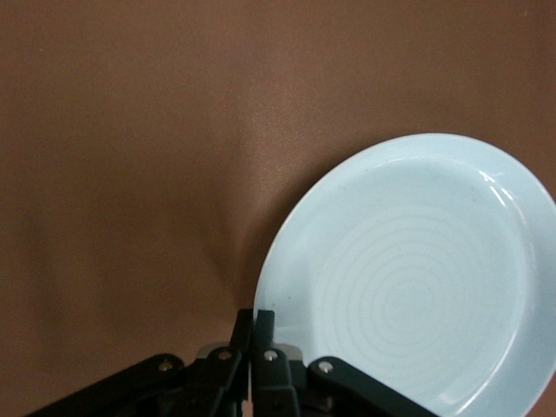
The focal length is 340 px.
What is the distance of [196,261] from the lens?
0.559ft

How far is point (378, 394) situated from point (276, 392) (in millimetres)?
30

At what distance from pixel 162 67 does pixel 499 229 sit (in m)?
0.20

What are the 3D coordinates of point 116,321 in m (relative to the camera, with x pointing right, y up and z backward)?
(-0.081, -0.056, -0.166)

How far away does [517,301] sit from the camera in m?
0.20

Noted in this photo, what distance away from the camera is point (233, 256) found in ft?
0.57

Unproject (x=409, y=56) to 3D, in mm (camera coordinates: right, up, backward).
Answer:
(70, 82, -180)

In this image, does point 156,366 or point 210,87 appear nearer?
point 156,366

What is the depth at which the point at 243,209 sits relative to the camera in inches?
6.76

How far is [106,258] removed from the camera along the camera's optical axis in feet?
0.53

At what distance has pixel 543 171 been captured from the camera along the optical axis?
0.660ft

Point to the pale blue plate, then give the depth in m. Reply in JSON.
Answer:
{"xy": [417, 278], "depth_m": 0.183}

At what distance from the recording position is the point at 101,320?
0.542ft

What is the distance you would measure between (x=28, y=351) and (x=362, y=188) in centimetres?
17.9

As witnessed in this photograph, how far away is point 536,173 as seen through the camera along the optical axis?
0.20m

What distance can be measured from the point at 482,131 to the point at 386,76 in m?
0.07

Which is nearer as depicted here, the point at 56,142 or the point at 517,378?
the point at 56,142

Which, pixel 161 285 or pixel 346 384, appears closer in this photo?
pixel 346 384
